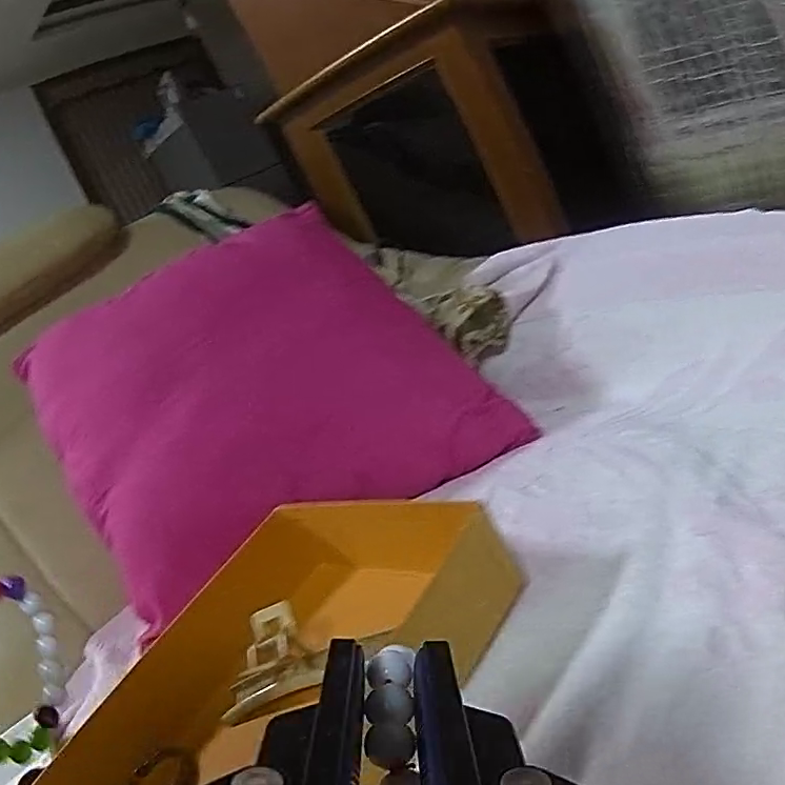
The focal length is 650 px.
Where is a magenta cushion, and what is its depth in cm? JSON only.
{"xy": [261, 377], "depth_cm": 52.0}
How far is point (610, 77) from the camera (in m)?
0.805
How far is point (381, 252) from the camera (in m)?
0.816
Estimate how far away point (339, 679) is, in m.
0.107
